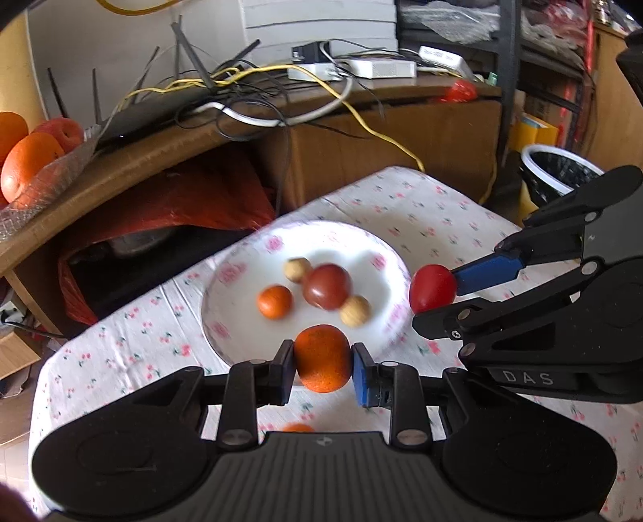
### Pick the farther one: the point at 252,258 or the bin @ 559,173.
the bin @ 559,173

### From where this photo was taken, how far away is the orange mandarin @ 322,357?
approx. 0.13 m

### What depth would a depth sensor at the camera report for the point at 361,277?
approx. 0.27 m

